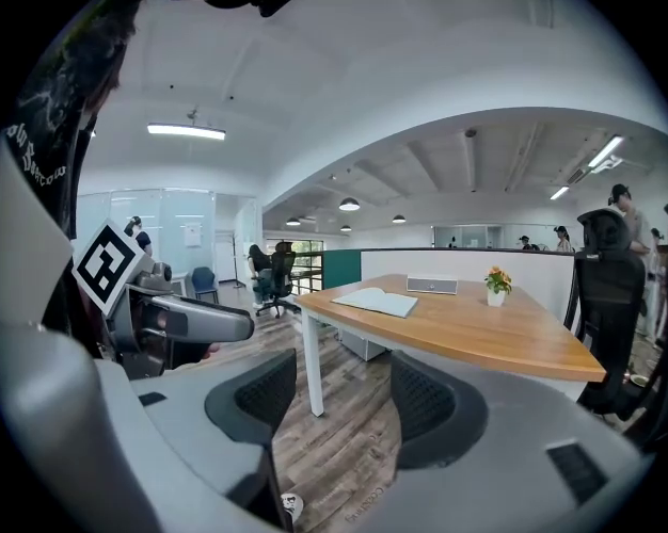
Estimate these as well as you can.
Find which of point x=457, y=341 and point x=236, y=163 lies farther from the camera.
Answer: Point x=236, y=163.
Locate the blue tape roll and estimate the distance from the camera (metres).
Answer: Blue tape roll not found.
So how far is point x=348, y=263 from point x=478, y=354?
Answer: 1.61 m.
camera to the notebook distance pls
Answer: 0.62 m.
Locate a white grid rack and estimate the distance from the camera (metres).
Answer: No white grid rack visible.
